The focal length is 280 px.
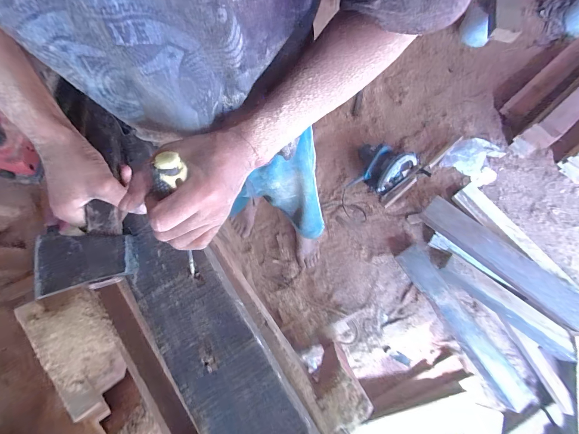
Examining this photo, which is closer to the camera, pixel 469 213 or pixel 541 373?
pixel 541 373

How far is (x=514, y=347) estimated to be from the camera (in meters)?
0.94

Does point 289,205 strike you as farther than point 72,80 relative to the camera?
Yes

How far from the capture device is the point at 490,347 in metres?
0.94

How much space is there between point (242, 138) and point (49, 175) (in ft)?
0.78

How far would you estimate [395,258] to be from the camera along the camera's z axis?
110.7 centimetres

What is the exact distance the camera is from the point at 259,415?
1.082 ft

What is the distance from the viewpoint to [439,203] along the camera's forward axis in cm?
105.7

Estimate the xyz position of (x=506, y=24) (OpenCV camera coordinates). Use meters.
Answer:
(0.907, -0.802, 1.162)

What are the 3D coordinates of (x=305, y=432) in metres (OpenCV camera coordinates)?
(0.018, 0.247, 0.319)

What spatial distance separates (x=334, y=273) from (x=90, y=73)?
1.03m

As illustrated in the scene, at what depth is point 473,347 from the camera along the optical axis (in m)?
0.93

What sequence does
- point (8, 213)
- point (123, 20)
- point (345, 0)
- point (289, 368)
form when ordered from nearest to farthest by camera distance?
1. point (123, 20)
2. point (345, 0)
3. point (289, 368)
4. point (8, 213)

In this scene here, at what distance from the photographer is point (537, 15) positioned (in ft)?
4.56

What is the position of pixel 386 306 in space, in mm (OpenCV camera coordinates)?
(363, 338, 1047)

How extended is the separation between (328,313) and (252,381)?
0.76 m

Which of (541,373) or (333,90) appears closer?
(333,90)

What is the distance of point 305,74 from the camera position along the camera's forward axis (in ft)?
0.96

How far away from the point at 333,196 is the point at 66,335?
1.01 m

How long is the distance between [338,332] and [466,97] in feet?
4.10

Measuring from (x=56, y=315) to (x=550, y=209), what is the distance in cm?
154.0

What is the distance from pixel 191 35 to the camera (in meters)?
0.21

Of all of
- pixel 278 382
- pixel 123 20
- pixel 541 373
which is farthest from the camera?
pixel 541 373
